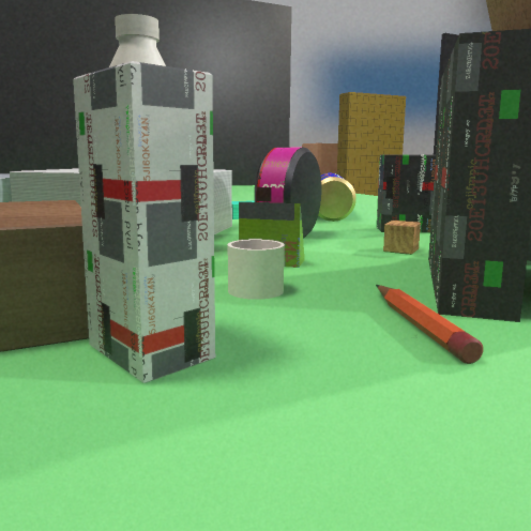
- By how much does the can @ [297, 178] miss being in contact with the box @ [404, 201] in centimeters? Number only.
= 7
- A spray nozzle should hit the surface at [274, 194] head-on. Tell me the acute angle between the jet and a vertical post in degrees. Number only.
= 87
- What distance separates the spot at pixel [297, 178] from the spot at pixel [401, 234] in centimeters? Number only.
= 10
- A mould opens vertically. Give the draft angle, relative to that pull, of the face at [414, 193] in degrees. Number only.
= 0
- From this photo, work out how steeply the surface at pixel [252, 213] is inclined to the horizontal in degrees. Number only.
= 90
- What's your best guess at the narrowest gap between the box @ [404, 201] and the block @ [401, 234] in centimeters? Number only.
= 8
